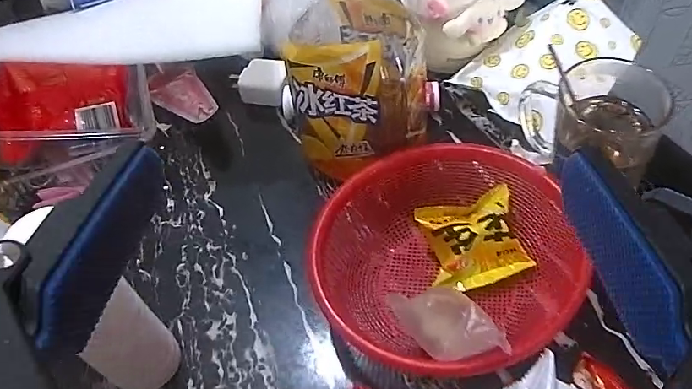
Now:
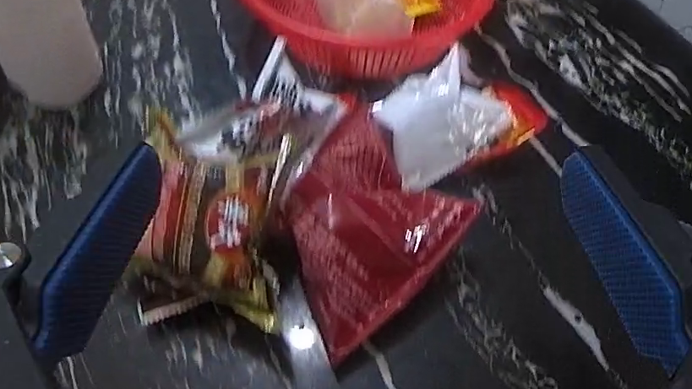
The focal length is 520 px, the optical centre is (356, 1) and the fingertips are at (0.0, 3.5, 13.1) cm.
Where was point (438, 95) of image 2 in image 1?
out of view
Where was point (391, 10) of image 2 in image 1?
[485, 335]
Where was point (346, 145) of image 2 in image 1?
out of view
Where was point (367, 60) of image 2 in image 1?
[459, 372]
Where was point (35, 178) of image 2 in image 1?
out of view
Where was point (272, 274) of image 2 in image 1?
out of view
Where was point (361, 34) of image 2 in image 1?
[452, 357]
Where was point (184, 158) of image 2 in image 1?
out of view
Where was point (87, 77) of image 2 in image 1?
[164, 365]
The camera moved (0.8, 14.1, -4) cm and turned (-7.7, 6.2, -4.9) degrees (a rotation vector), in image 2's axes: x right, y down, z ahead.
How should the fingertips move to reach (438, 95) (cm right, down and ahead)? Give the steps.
Same point in image 1: out of view, so can't triangulate
Depth by eye: about 26.6 cm
Right of the camera = (x - centre x) * depth / focal length = (438 - 356) * 26.6 / 520 = 4.2 cm
Down from the camera = (y - centre y) * depth / focal length = (95 - 1) * 26.6 / 520 = 4.8 cm
Offset = (right, down, depth) - fingertips = (4.2, 4.8, 26.6) - (0.0, 3.5, 13.1) = (4.2, 1.3, 13.5) cm
Would closing now pinch that exact spot? no
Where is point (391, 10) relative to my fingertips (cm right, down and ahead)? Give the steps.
Same point in image 1: (485, 335)
Lens distortion: too large to triangulate
Depth by eye: about 29.2 cm
Right of the camera = (x - centre x) * depth / focal length = (391 - 356) * 29.2 / 520 = 2.0 cm
Down from the camera = (y - centre y) * depth / focal length = (10 - 1) * 29.2 / 520 = 0.5 cm
Offset = (right, down, depth) - fingertips = (2.0, 0.5, 29.2) - (0.0, 3.5, 13.1) = (2.0, -3.0, 16.1) cm
Would closing now pinch that exact spot? no
